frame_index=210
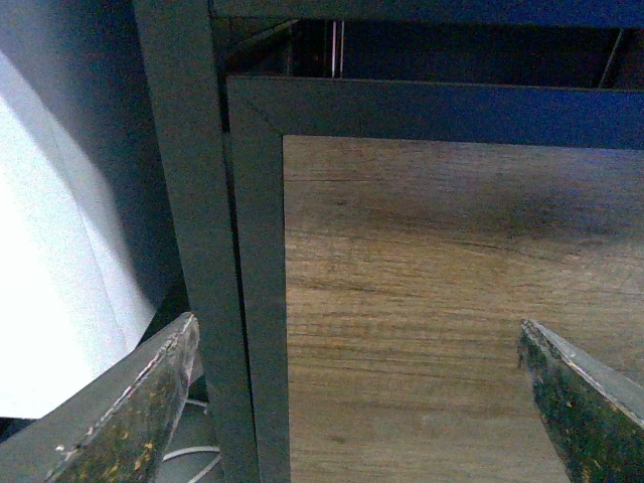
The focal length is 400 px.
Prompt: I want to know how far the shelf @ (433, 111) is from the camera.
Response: approximately 19.0 centimeters

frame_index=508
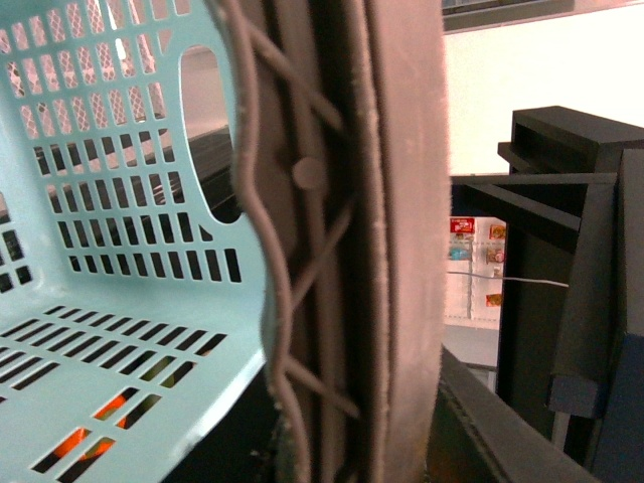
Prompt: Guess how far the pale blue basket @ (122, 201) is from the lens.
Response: approximately 28.8 centimeters

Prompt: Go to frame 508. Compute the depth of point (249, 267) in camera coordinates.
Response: approximately 27.9 centimeters

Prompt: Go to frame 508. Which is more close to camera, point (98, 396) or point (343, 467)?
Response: point (343, 467)

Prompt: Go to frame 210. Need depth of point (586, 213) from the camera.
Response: approximately 22.6 centimeters

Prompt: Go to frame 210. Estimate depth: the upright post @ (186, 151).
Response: approximately 21.2 centimeters

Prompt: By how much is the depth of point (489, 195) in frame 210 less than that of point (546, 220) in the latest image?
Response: 25.7 centimeters

